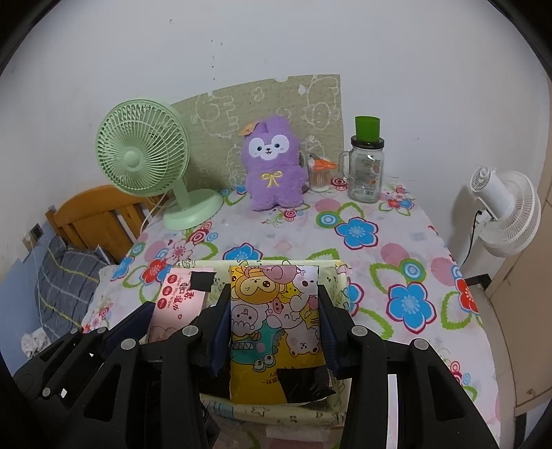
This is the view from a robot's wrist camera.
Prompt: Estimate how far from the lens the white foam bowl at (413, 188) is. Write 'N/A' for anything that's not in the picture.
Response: N/A

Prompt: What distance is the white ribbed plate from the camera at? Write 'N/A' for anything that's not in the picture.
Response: N/A

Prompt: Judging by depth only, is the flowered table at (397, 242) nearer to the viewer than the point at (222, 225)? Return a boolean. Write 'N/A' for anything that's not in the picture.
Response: True

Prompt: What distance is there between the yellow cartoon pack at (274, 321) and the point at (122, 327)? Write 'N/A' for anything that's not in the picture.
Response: 9.4 cm

